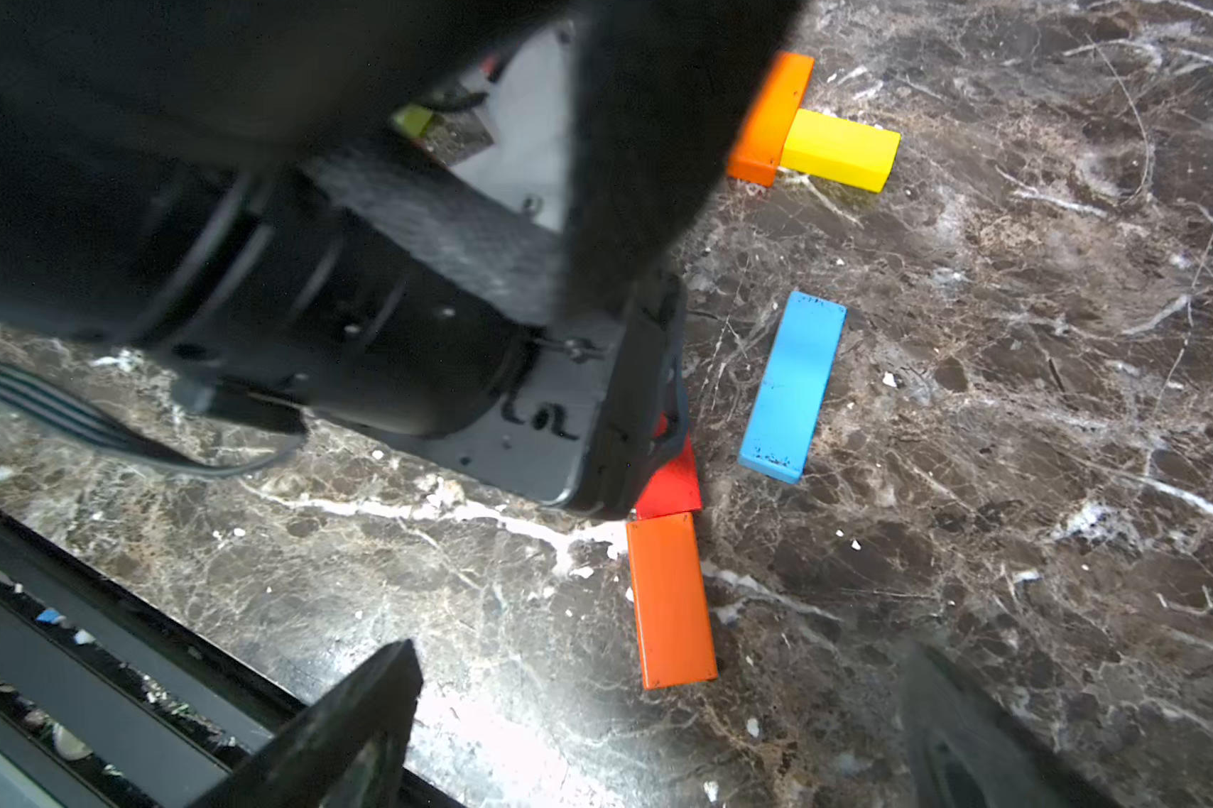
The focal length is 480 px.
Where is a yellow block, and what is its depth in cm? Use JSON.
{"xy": [837, 149], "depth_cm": 27.2}
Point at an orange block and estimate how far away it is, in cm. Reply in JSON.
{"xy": [756, 153], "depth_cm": 27.6}
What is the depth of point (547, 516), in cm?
22.6
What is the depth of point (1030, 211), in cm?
26.7
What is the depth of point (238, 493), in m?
0.240
